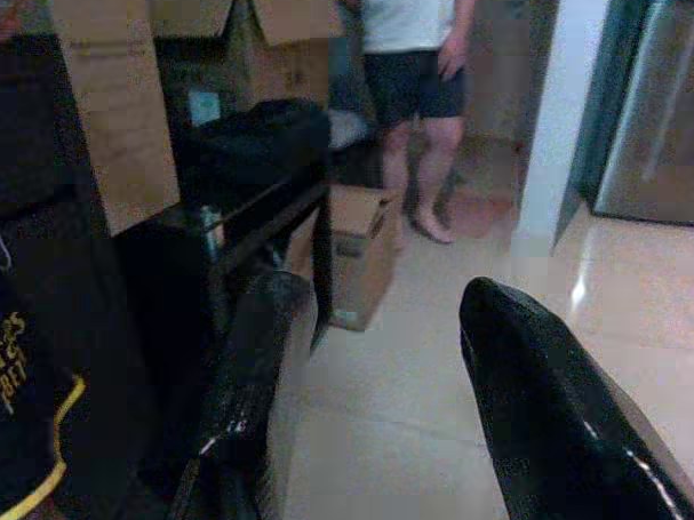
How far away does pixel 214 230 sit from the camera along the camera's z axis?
0.783 metres

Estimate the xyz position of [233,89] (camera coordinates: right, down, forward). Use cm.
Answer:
(-28.8, -43.2, 118.3)

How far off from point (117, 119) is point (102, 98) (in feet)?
0.117

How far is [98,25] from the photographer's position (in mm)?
639

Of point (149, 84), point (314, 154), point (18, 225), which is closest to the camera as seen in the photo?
point (18, 225)

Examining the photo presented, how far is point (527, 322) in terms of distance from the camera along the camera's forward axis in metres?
0.078

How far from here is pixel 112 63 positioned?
2.194 feet

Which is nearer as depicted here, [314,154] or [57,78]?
[57,78]

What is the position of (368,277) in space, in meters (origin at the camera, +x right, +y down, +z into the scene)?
(0.059, 0.047, 1.278)

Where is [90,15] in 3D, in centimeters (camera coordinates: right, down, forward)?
(-34.6, -33.0, 62.7)

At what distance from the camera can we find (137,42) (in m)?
0.700

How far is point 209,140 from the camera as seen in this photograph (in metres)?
0.877

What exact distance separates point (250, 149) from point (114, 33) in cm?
28.1

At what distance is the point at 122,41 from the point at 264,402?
0.766 m

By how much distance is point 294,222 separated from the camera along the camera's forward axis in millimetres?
1107

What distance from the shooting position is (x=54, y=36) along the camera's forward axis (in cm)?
55.0

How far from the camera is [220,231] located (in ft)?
2.670

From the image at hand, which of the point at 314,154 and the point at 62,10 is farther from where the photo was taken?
the point at 314,154

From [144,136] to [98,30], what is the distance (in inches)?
6.29

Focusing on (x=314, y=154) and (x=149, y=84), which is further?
(x=314, y=154)

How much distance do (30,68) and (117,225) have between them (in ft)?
0.868

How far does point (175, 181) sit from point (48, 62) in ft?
1.003

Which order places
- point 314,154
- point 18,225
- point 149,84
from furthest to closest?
point 314,154 > point 149,84 > point 18,225
